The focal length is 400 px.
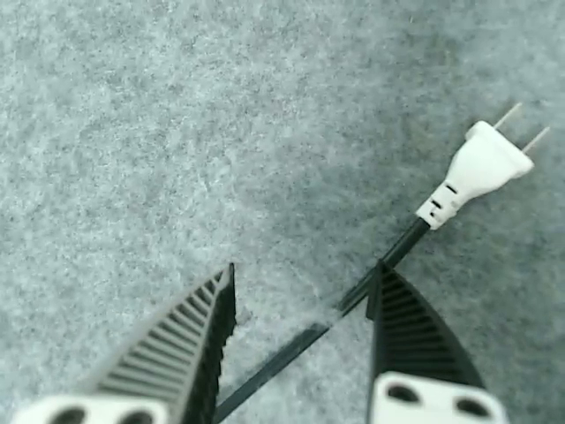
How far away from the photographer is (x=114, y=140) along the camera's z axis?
0.173m

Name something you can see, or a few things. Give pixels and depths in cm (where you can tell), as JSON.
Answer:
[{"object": "white two-prong plug", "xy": [481, 162], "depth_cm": 13.7}, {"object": "black cord", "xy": [294, 347]}]

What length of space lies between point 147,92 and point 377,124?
98mm

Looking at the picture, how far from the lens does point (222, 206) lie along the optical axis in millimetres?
164

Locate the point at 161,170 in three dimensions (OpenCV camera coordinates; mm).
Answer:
(-51, -18, 169)

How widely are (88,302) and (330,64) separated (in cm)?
14.1

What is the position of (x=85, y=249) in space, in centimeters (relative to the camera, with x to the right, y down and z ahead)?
(-8.4, 1.6, 17.2)

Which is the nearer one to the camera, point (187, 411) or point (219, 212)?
point (187, 411)

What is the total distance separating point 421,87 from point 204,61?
0.089 metres

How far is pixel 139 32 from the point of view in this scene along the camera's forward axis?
0.571 feet

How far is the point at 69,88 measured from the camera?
0.584 ft

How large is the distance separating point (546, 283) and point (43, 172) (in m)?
0.208

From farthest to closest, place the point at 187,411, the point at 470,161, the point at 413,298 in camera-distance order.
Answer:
the point at 470,161
the point at 413,298
the point at 187,411

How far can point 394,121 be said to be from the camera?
155 mm

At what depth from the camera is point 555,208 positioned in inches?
5.68

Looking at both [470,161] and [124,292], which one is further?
[124,292]

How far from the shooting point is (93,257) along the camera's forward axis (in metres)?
0.171

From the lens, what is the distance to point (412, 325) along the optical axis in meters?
0.094
